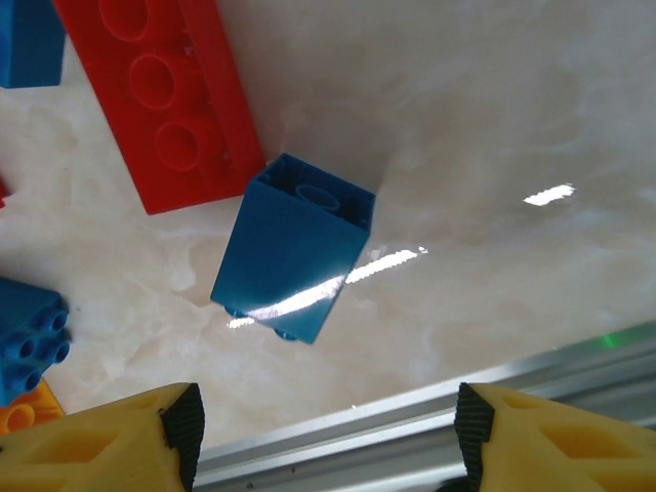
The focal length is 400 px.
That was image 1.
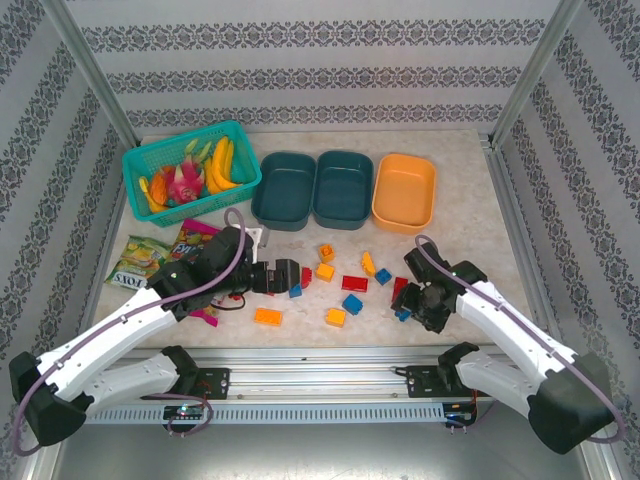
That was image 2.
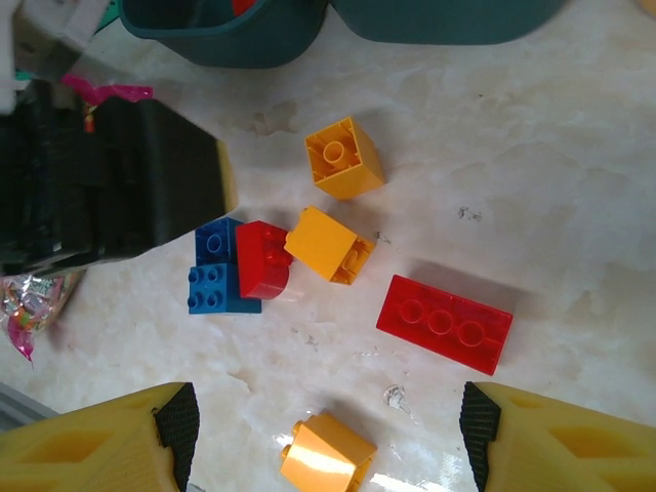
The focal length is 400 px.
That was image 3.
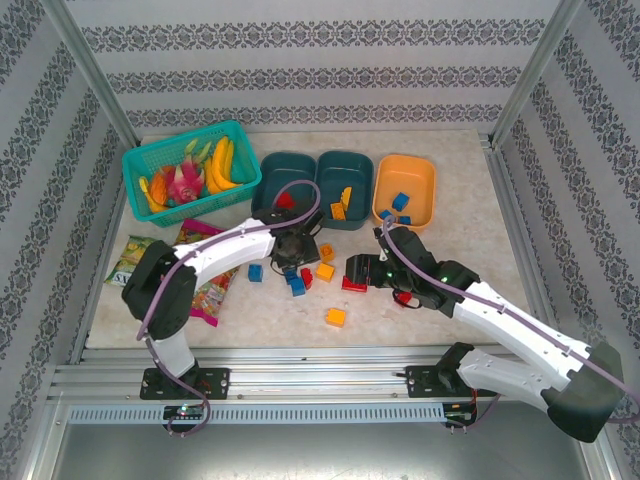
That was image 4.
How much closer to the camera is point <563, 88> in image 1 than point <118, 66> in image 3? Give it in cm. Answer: 30.6 cm.
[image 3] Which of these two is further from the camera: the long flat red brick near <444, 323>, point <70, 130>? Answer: The long flat red brick near <444, 323>.
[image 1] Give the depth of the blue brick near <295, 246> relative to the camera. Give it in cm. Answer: 10.1 cm.
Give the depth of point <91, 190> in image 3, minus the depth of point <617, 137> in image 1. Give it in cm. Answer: 3.2 cm.
